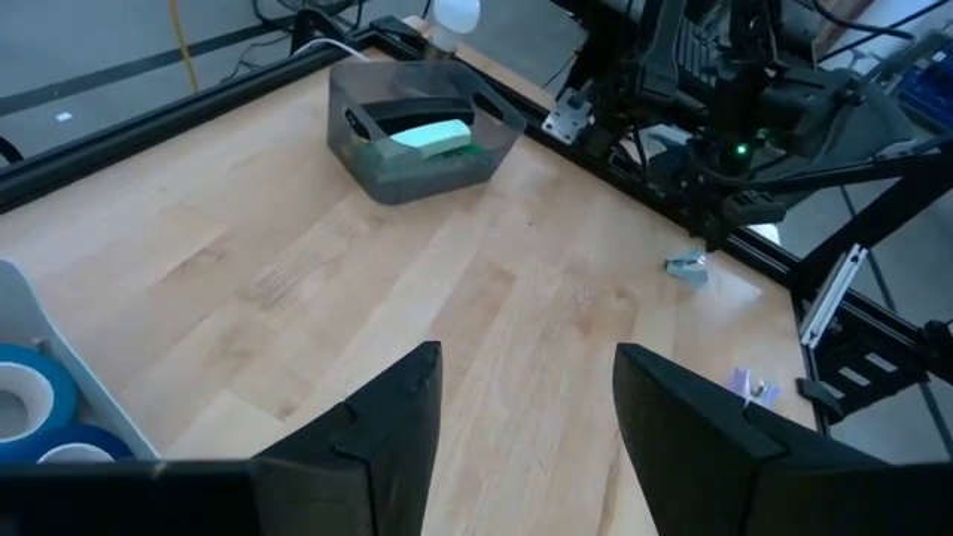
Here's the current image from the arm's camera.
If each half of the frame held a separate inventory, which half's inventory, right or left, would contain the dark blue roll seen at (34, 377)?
left
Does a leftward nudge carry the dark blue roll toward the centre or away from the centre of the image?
away from the centre
